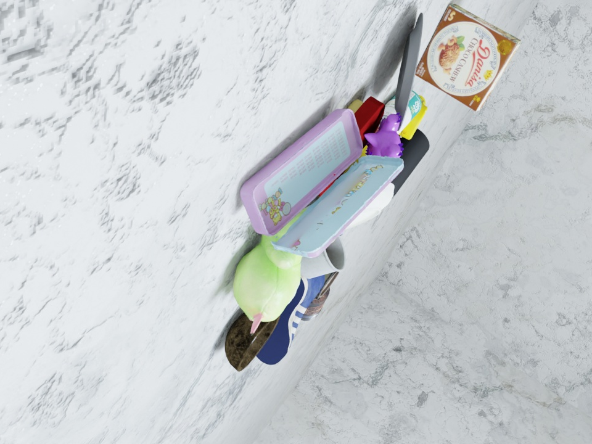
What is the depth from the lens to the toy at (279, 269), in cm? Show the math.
Opposite edges: (315, 204), (250, 333)
Real span parallel to the image plane: about 20.7 cm
Apparent span = sqrt((315 - 250)^2 + (333 - 204)^2) = 144 px
Focal length: about 570 px
Distance from the camera = focal length * real span / apparent span = 570 * 20.7 / 144 = 81.9 cm
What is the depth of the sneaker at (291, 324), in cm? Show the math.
Opposite edges: (319, 276), (267, 364)
Real span parallel to the image plane: about 20.5 cm
Apparent span = sqrt((319 - 267)^2 + (364 - 276)^2) = 102 px
Distance from the camera = focal length * real span / apparent span = 570 * 20.5 / 102 = 114.6 cm
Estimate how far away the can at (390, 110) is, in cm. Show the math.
Opposite edges: (421, 103), (397, 132)
Real span parallel to the image plane: about 7.0 cm
Apparent span = sqrt((421 - 397)^2 + (132 - 103)^2) = 38 px
Distance from the camera = focal length * real span / apparent span = 570 * 7.0 / 38 = 105.0 cm
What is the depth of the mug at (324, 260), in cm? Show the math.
Opposite edges: (301, 263), (344, 253)
Real span parallel to the image plane: about 8.0 cm
Apparent span = sqrt((344 - 301)^2 + (263 - 253)^2) = 44 px
Distance from the camera = focal length * real span / apparent span = 570 * 8.0 / 44 = 103.6 cm
